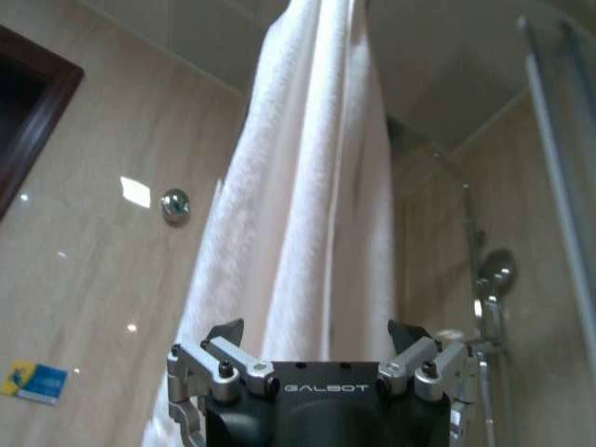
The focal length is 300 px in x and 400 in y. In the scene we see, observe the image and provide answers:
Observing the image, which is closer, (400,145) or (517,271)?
(517,271)

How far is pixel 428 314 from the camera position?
1.21m

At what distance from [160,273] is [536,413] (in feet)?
3.61

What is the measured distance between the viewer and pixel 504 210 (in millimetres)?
1027

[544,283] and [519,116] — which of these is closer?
[544,283]

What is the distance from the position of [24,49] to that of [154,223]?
1.967ft

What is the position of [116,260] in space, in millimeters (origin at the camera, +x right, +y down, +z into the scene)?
(-574, 73, 922)

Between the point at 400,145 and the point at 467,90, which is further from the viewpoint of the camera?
the point at 400,145

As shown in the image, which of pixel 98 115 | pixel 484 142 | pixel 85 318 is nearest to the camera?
pixel 85 318

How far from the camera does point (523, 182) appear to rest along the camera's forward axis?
989 millimetres

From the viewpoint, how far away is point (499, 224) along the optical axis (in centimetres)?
103.0

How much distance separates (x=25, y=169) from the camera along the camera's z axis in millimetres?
887

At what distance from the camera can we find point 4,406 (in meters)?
0.73

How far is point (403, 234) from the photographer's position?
1.47 metres

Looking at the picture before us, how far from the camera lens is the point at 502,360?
871 mm

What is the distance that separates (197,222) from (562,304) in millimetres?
1102

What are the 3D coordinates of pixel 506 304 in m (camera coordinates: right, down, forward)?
(0.623, 0.176, 0.931)

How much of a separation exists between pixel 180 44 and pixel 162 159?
0.36 m

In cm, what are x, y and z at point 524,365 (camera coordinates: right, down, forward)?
(61.1, 28.4, 83.6)

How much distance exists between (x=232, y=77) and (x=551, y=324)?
1.23m

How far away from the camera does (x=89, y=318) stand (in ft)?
2.80

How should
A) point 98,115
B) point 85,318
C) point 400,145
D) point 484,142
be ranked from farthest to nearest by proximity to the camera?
point 400,145, point 484,142, point 98,115, point 85,318

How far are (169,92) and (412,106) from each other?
0.94 meters
